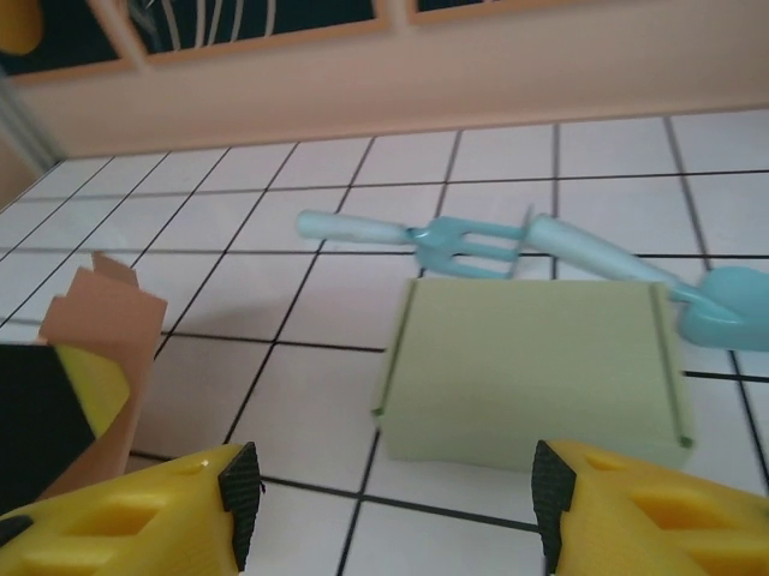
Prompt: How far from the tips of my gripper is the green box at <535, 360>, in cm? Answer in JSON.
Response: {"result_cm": 17.8}

